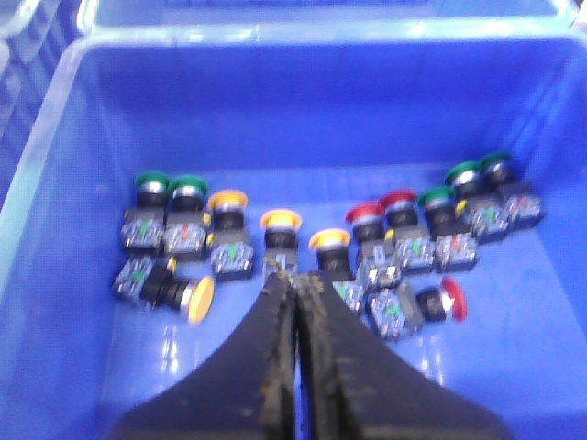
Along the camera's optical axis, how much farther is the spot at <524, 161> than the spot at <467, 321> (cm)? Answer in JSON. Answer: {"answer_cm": 6.7}
